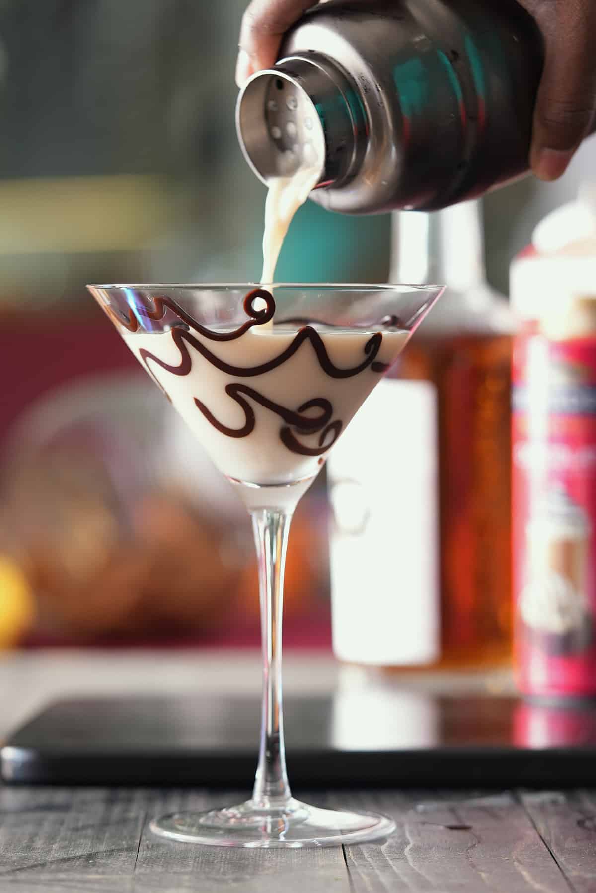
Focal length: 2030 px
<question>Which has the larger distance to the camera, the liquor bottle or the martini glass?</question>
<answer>The liquor bottle, I'd say.</answer>
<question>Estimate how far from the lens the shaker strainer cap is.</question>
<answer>The shaker strainer cap sits about 683 mm away.</answer>
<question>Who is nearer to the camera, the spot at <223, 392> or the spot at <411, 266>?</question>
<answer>The nearer one is the spot at <223, 392>.</answer>
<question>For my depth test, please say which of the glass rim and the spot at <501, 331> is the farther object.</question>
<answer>My answer is the spot at <501, 331>.</answer>
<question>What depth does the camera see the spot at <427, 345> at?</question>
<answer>Maybe 866 mm.</answer>
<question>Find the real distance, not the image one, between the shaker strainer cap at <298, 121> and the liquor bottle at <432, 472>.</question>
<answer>Best guess: 215 mm.</answer>
